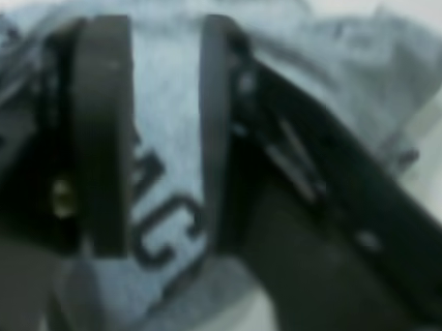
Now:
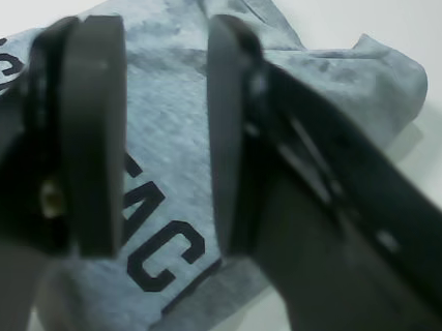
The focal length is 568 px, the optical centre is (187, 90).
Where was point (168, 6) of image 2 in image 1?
out of view
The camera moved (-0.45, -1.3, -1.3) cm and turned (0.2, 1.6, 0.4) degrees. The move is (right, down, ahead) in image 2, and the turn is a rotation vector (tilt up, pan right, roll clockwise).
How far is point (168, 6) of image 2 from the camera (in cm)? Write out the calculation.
In image 1: out of view, so can't triangulate
Depth: about 28.9 cm
